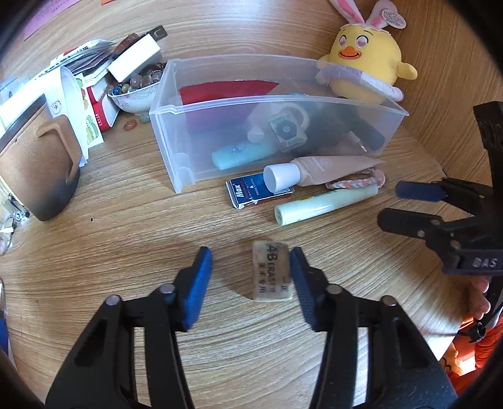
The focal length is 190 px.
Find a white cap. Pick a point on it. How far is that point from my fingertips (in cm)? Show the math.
Where the fingertips would meet: at (251, 253), depth ≈ 13.1 cm
White cap: at (280, 176), depth ≈ 14.0 cm
Forward = object depth − fingertip depth = 14.0 − 13.1 = 0.9 cm
Right of the fingertips ≈ 2.1 cm
Down from the fingertips ≈ -5.4 cm
Distance = √(forward² + right² + down²) = √(0.9² + 2.1² + (-5.4)²) = 5.9 cm
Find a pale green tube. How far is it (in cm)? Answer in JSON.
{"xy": [297, 210], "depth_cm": 13.6}
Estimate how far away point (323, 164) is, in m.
0.163
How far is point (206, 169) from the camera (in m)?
0.152
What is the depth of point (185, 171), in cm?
14.4
